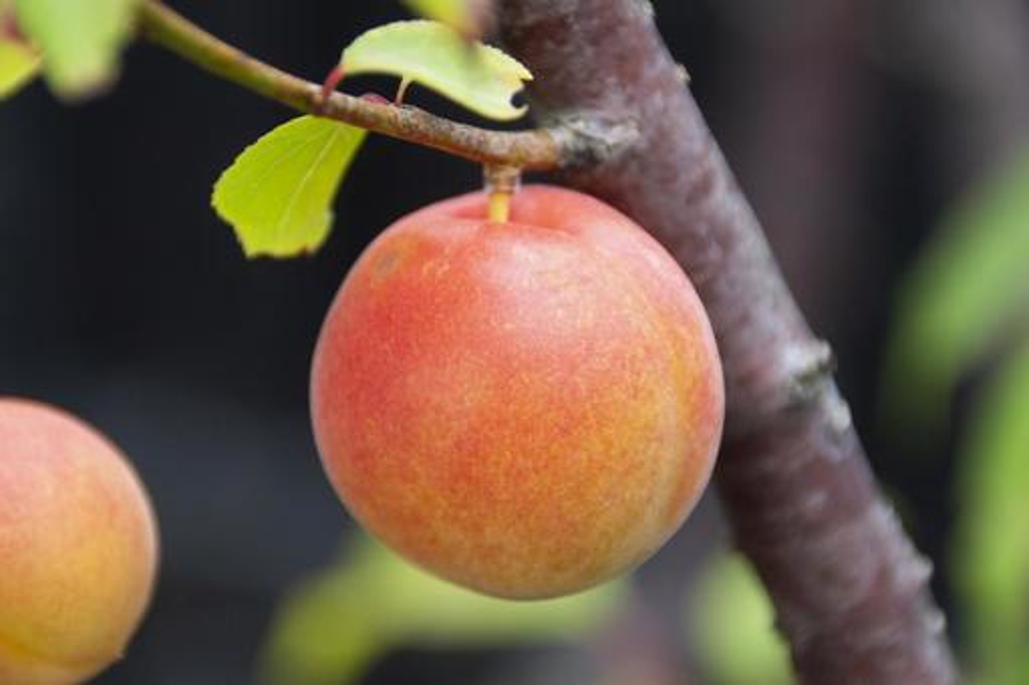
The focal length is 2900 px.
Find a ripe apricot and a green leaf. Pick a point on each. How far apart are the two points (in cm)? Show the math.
Ripe apricot: at (520, 391), depth ≈ 33.5 cm
Green leaf: at (442, 65), depth ≈ 31.3 cm
Difference across the image ≈ 3.7 cm
Depth difference = 33.5 − 31.3 = 2.2 cm
Distance = √(difference across the image² + depth difference²) = √(3.7² + 2.2²) = 4.3 cm
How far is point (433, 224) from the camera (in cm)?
35.2
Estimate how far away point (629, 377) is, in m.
0.340
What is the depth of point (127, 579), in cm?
37.1
